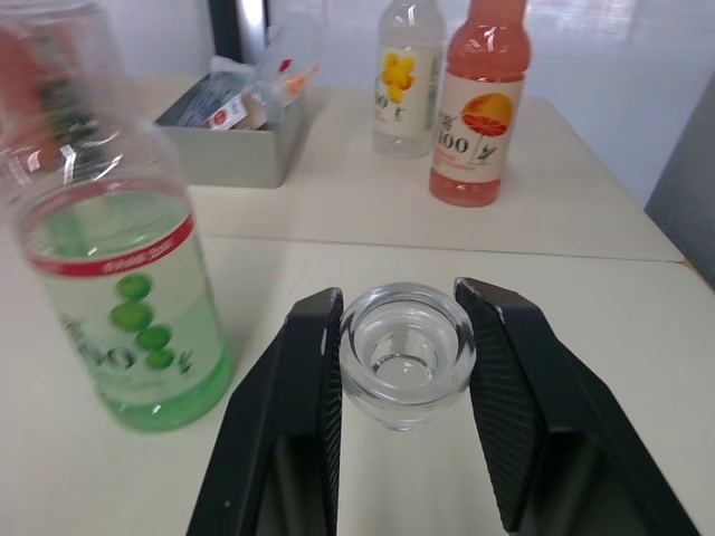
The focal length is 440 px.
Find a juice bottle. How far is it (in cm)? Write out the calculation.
Location: (489, 50)
Opposite edges: (442, 96), (517, 106)
Apparent size = sqrt((517 - 442)^2 + (106 - 96)^2) = 76 px
True size ≈ 6.0 cm
Distance = focal length * true size / apparent size = 440 * 6.0 / 76 = 34.7 cm
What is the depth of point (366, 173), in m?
0.42
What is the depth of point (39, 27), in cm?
12.6
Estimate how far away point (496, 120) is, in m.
0.34
